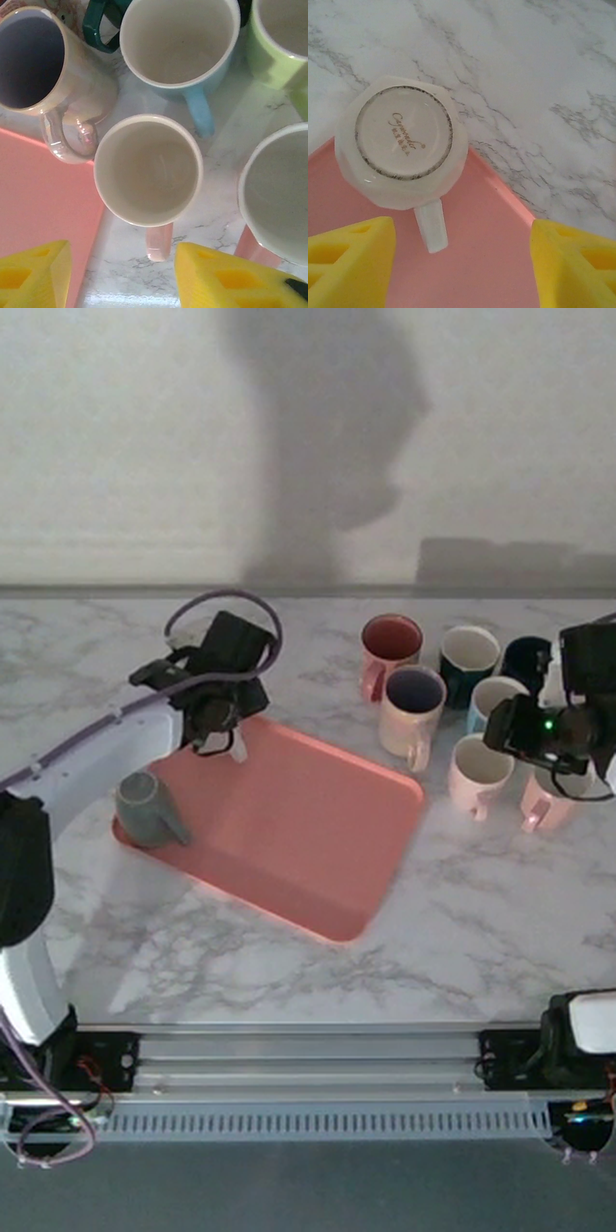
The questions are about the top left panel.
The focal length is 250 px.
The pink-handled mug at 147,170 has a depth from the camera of 27.8 cm.
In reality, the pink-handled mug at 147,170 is 7.5 cm wide.
